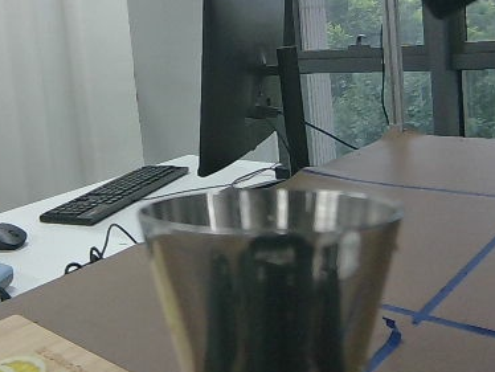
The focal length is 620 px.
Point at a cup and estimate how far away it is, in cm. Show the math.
Location: (287, 347)
Edge pixels: (160, 301), (379, 301)
Size in pixels = 379 − 160 = 219 px
True size ≈ 8.7 cm
Depth = focal length × true size ÷ size in pixels = 620 × 8.7 ÷ 219 = 24.6 cm
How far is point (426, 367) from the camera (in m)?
0.496
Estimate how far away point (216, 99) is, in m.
1.051
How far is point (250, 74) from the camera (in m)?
1.215
